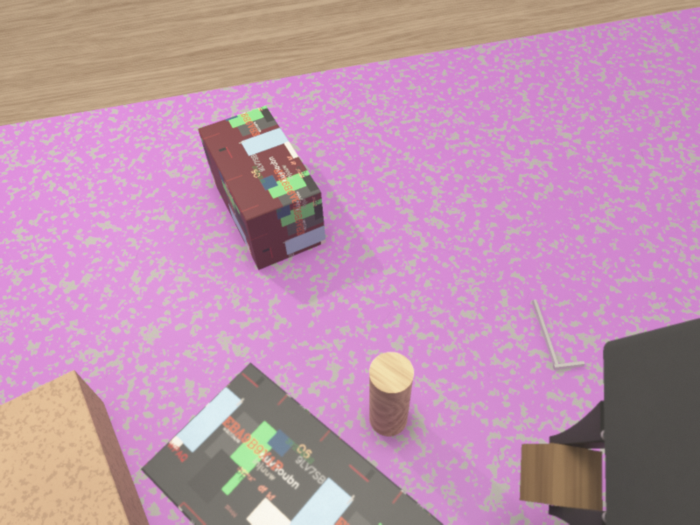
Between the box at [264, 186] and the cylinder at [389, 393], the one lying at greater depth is the box.
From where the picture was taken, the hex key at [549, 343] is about 501 mm away.
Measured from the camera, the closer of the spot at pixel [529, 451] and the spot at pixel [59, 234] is the spot at pixel [529, 451].
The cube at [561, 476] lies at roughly 298 mm from the camera.
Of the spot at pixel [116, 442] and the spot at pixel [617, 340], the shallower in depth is the spot at pixel [617, 340].
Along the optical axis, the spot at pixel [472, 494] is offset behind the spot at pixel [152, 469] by 195 mm.
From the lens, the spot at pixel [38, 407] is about 420 mm away.
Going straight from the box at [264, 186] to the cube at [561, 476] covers 328 mm.
